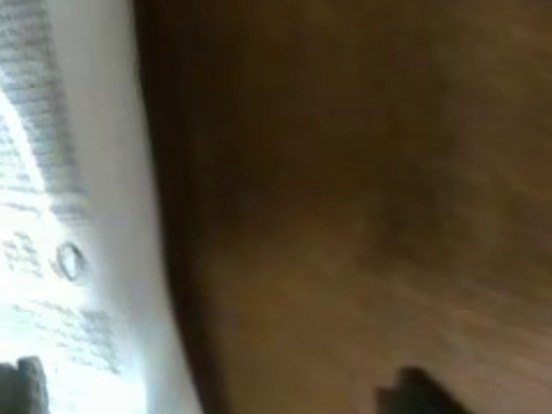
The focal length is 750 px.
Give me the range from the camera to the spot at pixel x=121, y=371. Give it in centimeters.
I'd say 12.1 cm.
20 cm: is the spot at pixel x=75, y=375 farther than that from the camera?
No.
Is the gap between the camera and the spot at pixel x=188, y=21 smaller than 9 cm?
No.
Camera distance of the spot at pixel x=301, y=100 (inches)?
Looks like 4.9 in.
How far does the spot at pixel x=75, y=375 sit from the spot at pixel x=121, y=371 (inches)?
It comes to 0.3 in.
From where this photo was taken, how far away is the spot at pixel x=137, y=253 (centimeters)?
Looks like 11.9 cm.
